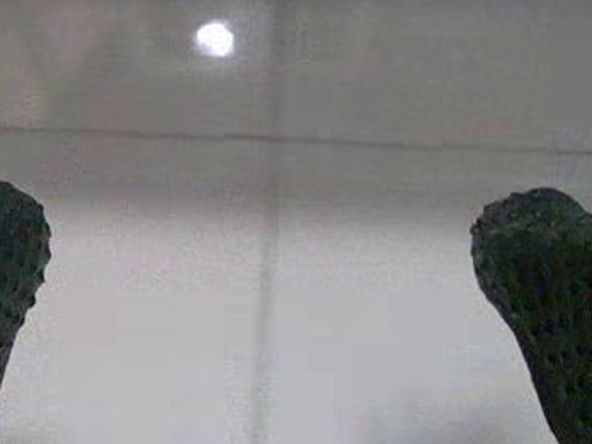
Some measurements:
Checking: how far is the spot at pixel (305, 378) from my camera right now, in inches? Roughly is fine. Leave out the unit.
29

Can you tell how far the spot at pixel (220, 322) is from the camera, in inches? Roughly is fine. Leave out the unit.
30

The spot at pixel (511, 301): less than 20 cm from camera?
yes

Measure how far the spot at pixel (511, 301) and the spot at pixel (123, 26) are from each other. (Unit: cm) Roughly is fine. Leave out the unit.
92

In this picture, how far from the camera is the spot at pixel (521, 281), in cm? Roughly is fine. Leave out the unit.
9

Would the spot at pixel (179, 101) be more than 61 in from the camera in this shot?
no

